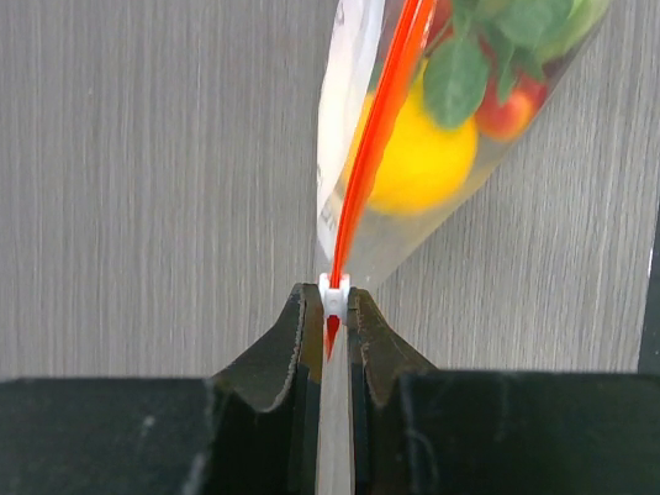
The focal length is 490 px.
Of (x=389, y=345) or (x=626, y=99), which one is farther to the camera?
(x=626, y=99)

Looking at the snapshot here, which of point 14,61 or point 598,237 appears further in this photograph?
point 14,61

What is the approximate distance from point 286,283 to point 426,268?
108 mm

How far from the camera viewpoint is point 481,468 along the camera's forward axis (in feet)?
0.10

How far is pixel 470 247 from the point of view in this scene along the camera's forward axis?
13.14 inches

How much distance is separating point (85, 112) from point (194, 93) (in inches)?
4.19

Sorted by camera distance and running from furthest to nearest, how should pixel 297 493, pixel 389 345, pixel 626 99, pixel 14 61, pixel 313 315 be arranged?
pixel 14 61 → pixel 626 99 → pixel 313 315 → pixel 389 345 → pixel 297 493

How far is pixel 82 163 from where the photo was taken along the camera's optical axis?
16.60 inches

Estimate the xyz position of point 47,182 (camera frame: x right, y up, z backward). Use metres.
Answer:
(-0.251, 0.058, -0.434)

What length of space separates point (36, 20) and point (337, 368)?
0.39 meters

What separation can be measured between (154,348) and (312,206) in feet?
0.61

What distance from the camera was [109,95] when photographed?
407 millimetres

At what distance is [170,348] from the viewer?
0.41m

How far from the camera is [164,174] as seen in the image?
15.70 inches

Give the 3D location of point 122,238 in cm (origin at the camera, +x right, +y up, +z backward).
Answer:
(-17.6, 0.8, -41.7)

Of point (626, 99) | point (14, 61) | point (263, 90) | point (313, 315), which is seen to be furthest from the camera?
point (14, 61)

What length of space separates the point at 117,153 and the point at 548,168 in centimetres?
33.8

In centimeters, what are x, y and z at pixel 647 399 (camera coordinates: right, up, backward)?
(2.2, -1.1, -3.3)

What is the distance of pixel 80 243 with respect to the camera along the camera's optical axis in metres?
0.43

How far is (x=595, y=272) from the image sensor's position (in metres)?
0.31

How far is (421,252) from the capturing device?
34.3cm

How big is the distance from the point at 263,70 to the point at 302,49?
3.4 cm

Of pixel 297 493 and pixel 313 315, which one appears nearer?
pixel 297 493
